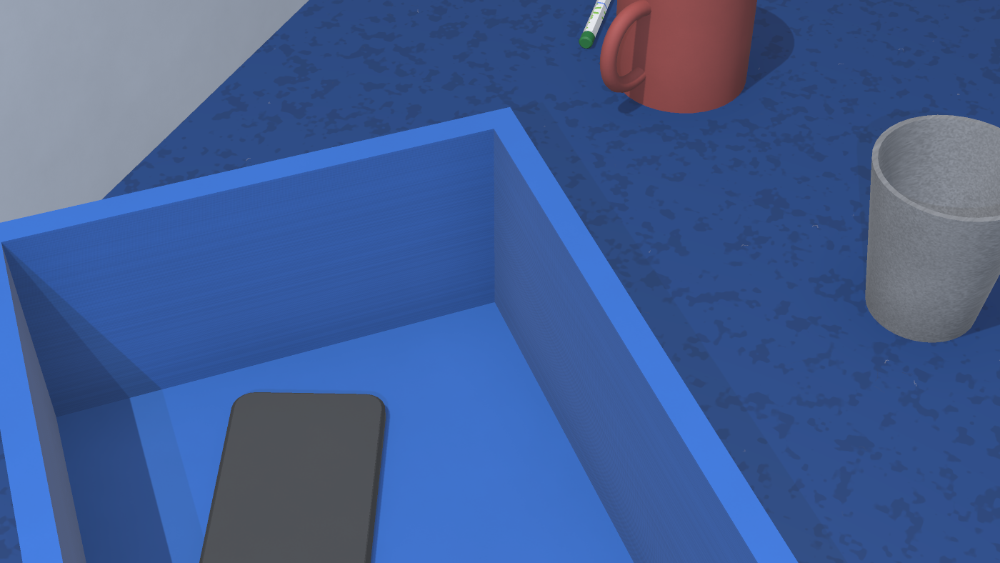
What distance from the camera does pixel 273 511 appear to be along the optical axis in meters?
0.68

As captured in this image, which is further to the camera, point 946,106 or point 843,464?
point 946,106

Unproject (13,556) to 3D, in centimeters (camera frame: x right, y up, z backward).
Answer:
(-22.3, -12.6, -67.5)

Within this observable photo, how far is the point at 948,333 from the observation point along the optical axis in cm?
76.9

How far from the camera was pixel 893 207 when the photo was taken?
2.361 feet

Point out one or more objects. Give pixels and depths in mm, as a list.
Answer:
- mug (678,52): 888 mm

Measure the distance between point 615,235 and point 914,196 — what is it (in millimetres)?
165

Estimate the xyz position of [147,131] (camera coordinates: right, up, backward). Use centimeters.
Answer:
(-24.5, 10.4, -102.1)

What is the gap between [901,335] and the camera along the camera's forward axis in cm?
77.6

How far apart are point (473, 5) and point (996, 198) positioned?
39.6cm

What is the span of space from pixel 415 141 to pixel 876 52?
1.307 feet

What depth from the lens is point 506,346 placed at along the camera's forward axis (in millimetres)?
767

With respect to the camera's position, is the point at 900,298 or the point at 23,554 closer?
the point at 23,554

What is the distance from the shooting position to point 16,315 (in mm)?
628

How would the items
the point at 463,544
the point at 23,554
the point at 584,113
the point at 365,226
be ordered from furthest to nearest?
the point at 584,113 > the point at 365,226 > the point at 463,544 > the point at 23,554

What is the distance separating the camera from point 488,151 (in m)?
0.72

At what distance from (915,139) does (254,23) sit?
0.54 m

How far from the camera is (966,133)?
29.91 inches
